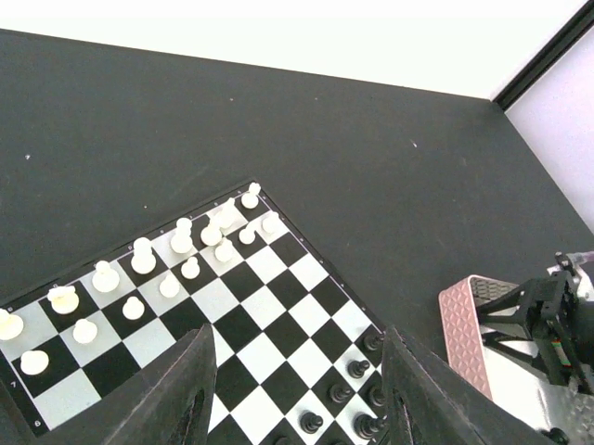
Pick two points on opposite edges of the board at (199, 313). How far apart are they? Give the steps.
Physical span ≈ 30.4 cm
Endpoints: (16, 313), (371, 313)
Apparent span = 371 − 16 = 355 px
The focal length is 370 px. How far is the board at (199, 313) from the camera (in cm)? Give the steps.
Distance from the camera = focal length × physical span ÷ apparent span = 370 × 30.4 ÷ 355 = 31.7 cm
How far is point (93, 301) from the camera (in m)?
0.289
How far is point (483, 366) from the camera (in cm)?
35.3
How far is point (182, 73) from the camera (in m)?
0.493
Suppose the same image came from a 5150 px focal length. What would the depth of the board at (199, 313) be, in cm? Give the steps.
Distance from the camera = focal length × physical span ÷ apparent span = 5150 × 30.4 ÷ 355 = 441.0 cm
